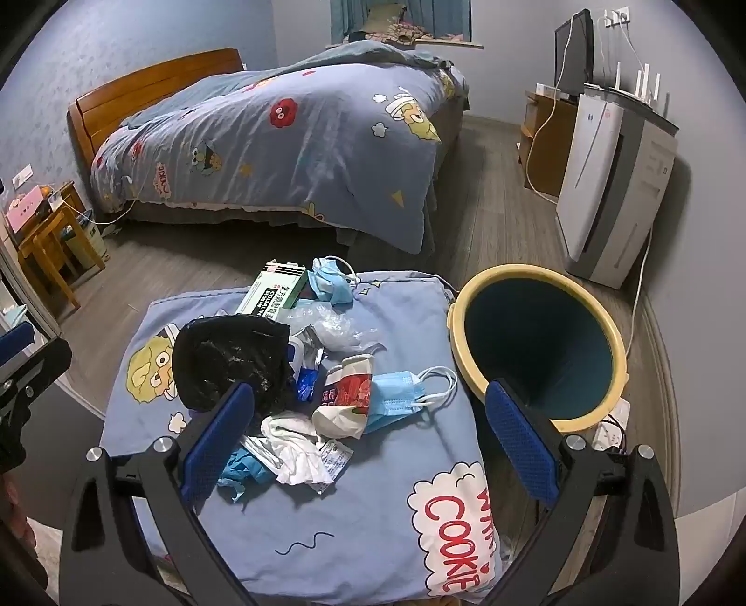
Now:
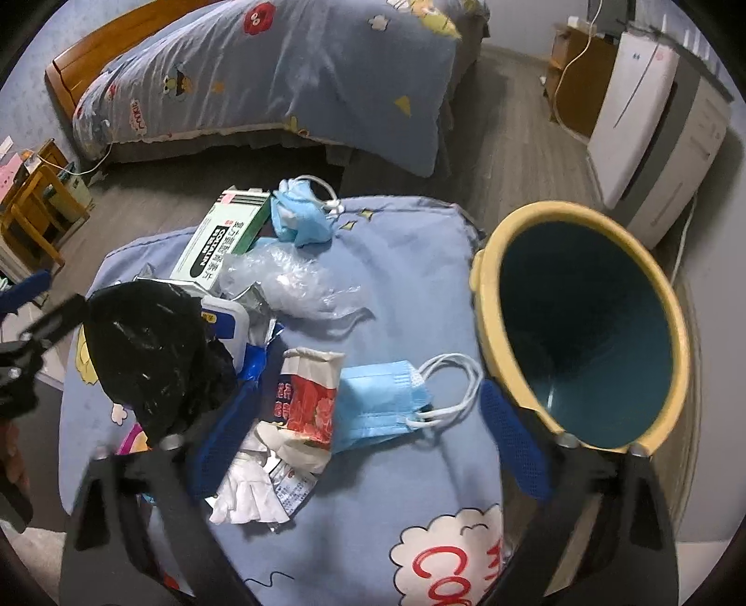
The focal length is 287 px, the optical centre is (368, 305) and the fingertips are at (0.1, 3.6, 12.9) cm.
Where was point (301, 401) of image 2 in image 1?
[347, 390]
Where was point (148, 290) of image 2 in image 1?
[242, 321]
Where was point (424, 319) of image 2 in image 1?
[419, 348]
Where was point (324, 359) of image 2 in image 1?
[365, 357]
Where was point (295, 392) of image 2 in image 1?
[340, 390]
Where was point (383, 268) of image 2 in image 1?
[390, 318]
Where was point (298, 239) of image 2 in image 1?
[332, 300]
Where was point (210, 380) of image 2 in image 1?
[283, 385]
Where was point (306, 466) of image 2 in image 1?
[351, 431]
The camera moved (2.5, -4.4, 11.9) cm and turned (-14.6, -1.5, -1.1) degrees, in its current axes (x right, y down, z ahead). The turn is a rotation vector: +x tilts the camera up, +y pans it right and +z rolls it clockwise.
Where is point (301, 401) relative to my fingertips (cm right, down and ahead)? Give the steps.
In image 1: (347, 390)
Lens distortion: small
Corrected for the turn = (347, 390) rotated by (14.6, 1.5, 1.1) degrees = (354, 314)
Disparity in y = 314 - 401 = -87 px
Pixels from centre = 314 - 305 = 9 px
Depth = (focal length * move down - pixels from centre * move ahead) / disparity = (287 * (-4.4) - 9 * 11.9) / (-87) = (-1262.8 - 107.1) / (-87) = -1369.9 / (-87) = 15.7 cm
Right of the camera ~ -3.9 cm
Down from the camera ~ 5.6 cm
From the fingertips = (right, down, depth) - fingertips = (-3.9, 5.6, 15.7) - (0.1, 3.6, 12.9) = (-4.0, 2.0, 2.8) cm
Is that point where the fingertips would close? no
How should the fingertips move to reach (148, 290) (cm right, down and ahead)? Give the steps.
In image 1: (242, 321)
Lens distortion: too large to triangulate
Depth by eye ~ 14.1 cm
Right of the camera ~ -13.8 cm
Down from the camera ~ -1.0 cm
From the fingertips = (right, down, depth) - fingertips = (-13.8, -1.0, 14.1) - (0.1, 3.6, 12.9) = (-13.9, -4.6, 1.2) cm
Is that point where the fingertips would close? no
